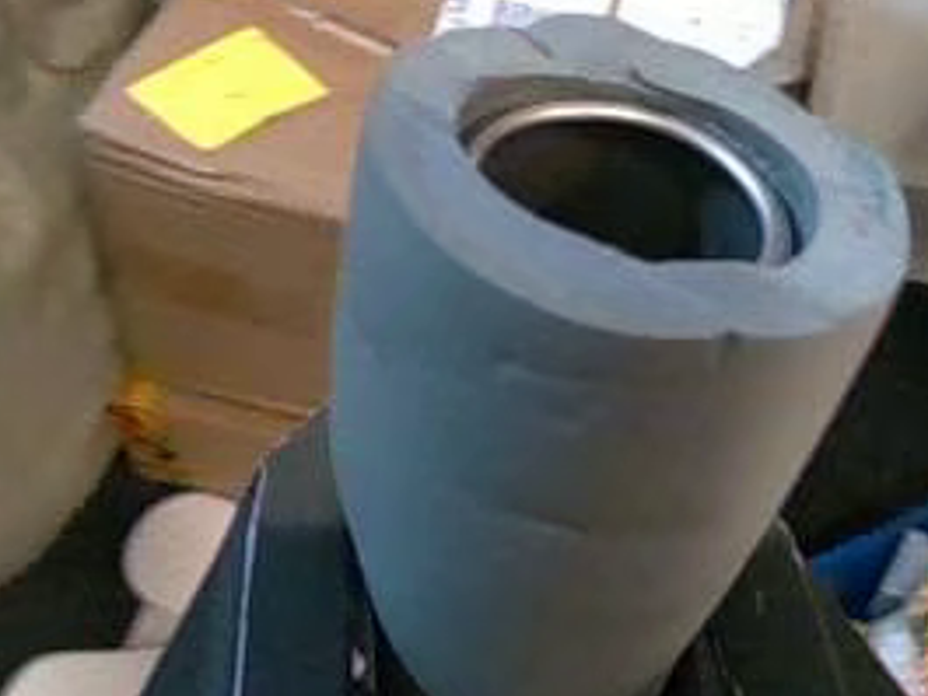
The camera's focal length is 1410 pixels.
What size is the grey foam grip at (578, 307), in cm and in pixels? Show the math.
Physical size ≈ 3.6 cm
Edges: (403, 658), (704, 58)
Apparent size = sqrt((704 - 403)^2 + (658 - 58)^2) = 671 px
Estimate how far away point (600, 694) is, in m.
0.07
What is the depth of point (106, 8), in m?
0.87
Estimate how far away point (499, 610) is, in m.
0.07
